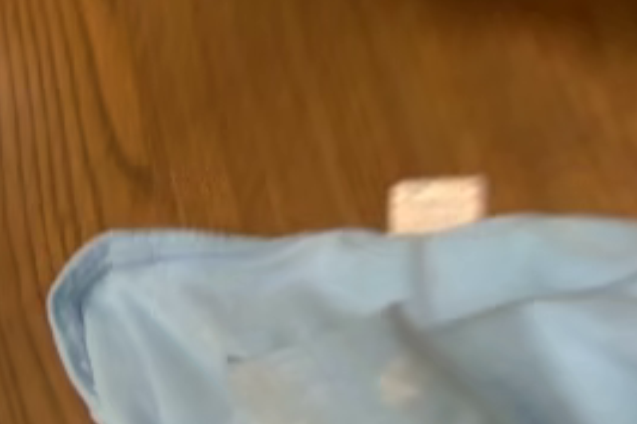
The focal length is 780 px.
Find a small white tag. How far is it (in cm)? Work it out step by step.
Pixel: (437, 204)
Edges: (389, 208), (485, 201)
Size in pixels = √((485 − 389)² + (208 − 201)²) = 96 px
True size ≈ 2.9 cm
Depth = focal length × true size ÷ size in pixels = 780 × 2.9 ÷ 96 = 23.6 cm
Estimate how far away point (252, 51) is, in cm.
28.8
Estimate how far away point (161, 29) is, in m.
0.307
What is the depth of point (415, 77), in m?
0.261
